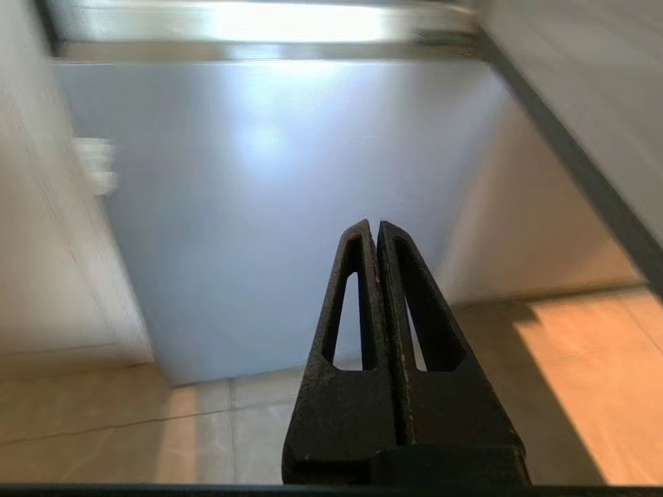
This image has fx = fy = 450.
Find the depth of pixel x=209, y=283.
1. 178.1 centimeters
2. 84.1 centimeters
2. 84.1 centimeters

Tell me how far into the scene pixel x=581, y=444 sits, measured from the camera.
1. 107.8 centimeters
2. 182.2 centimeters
1. 107.8 centimeters

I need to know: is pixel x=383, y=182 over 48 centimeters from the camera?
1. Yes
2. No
1. Yes

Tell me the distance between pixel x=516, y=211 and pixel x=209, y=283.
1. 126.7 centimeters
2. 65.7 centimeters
2. 65.7 centimeters

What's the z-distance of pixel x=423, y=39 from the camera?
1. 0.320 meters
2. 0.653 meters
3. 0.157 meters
2. 0.653 meters

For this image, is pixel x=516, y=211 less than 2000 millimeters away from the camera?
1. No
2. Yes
2. Yes

